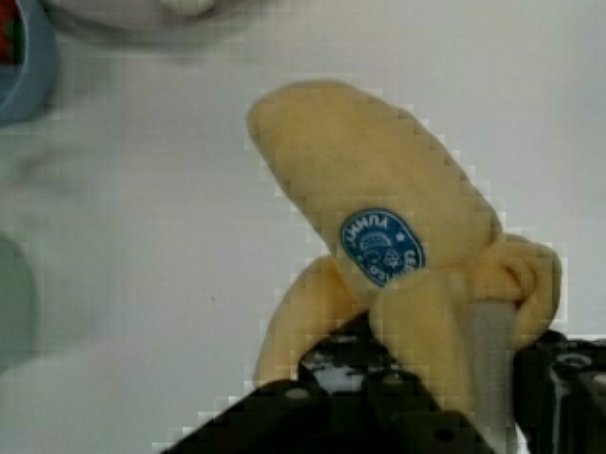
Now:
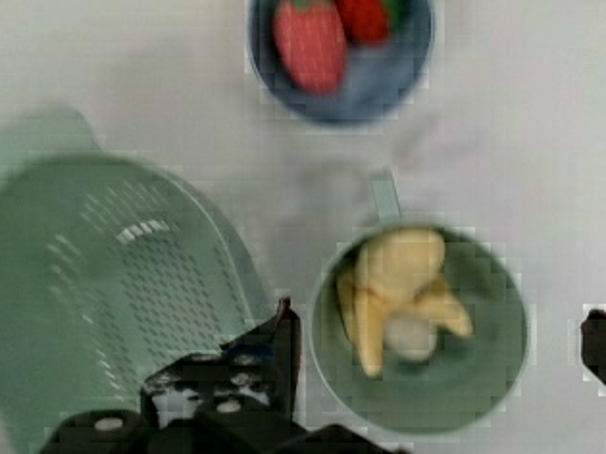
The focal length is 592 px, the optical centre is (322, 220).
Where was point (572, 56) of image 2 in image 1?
out of view
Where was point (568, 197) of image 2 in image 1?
out of view
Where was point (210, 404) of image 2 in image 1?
on the gripper
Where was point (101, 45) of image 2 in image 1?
out of view
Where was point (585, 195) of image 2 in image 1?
out of view
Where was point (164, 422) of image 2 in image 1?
on the gripper
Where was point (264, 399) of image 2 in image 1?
on the gripper
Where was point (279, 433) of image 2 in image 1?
on the gripper
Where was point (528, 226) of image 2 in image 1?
out of view
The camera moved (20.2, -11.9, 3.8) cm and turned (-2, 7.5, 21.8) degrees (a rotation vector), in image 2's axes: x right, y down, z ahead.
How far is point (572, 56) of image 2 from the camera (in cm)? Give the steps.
In image 1: out of view, so can't triangulate
Depth by eye ~ 41.0 cm
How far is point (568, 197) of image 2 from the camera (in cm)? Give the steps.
In image 1: out of view, so can't triangulate
Depth by eye ~ 40.9 cm
